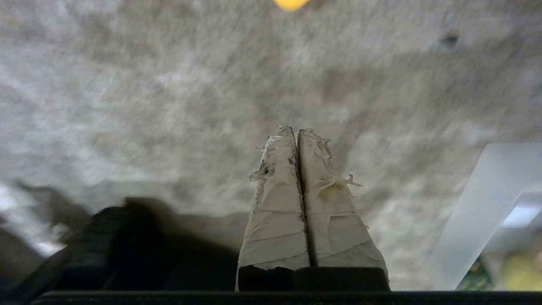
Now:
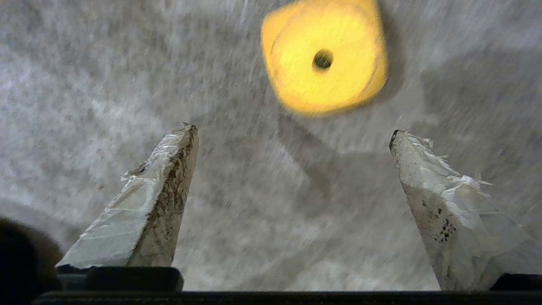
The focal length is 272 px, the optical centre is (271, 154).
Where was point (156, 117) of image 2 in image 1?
[204, 71]
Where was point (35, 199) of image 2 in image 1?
[145, 172]
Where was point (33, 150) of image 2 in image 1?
[132, 135]
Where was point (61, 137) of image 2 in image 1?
[147, 116]
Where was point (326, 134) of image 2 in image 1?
[324, 28]
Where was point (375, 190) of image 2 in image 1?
[378, 57]
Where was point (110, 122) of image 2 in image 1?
[175, 89]
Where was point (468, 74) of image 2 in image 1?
out of view
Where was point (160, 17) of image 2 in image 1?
out of view
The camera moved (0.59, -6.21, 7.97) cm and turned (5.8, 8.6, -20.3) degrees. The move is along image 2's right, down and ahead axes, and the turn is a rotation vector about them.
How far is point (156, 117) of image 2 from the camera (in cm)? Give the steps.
In image 1: (204, 71)
Lens distortion: small
With the camera's turn undone = (204, 71) rotated by (-5.8, -8.6, 20.3) degrees = (192, 72)
Parallax in y = 72 − 117 = -45 px
Pixels from centre = 72 − 154 = -82 px
Depth = (focal length × move down − pixels from centre × move ahead) / parallax = (272 × (-6.21) − (-82) × 7.97) / (-45) = (-1689.12 − (-653.54)) / (-45) = -1035.58 / (-45) = 23.0 cm
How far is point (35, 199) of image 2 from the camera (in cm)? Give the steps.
In image 1: (145, 172)
Lens distortion: small
With the camera's turn undone = (145, 172) rotated by (-5.8, -8.6, 20.3) degrees = (88, 145)
Parallax in y = 145 − 199 = -54 px
Pixels from centre = 145 − 154 = -9 px
Depth = (focal length × move down − pixels from centre × move ahead) / parallax = (272 × (-6.21) − (-9) × 7.97) / (-54) = (-1689.12 − (-71.73)) / (-54) = -1617.39 / (-54) = 30.0 cm
